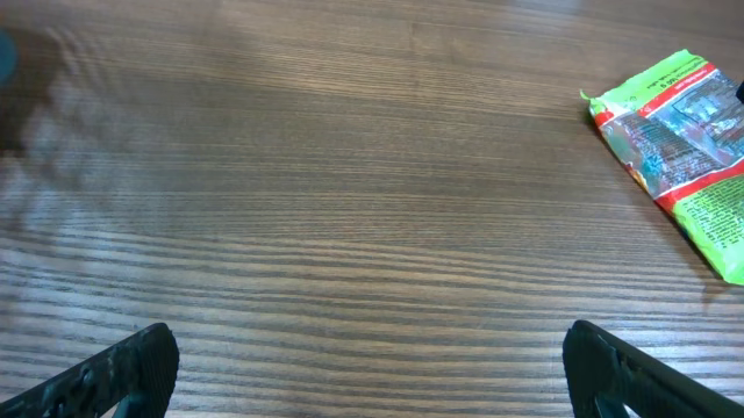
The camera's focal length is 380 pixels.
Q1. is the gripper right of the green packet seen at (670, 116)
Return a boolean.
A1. false

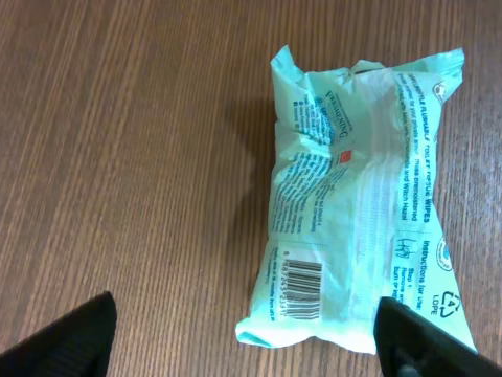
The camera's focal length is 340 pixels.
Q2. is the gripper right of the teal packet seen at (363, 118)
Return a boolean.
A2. false

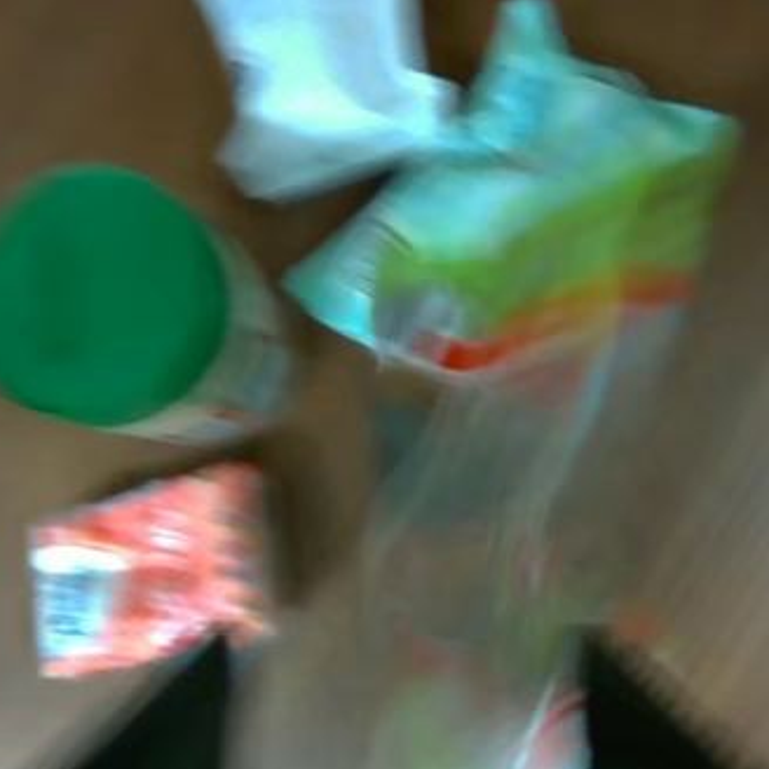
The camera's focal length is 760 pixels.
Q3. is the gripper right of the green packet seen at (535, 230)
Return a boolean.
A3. false

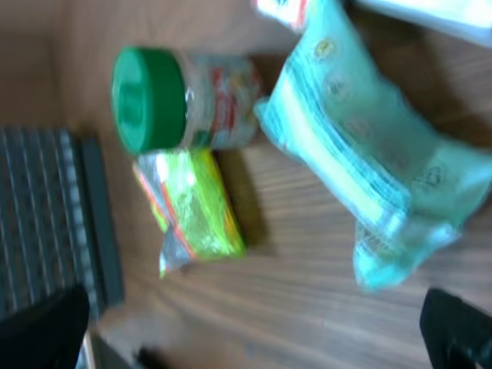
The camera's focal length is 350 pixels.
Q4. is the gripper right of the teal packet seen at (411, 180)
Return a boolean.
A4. false

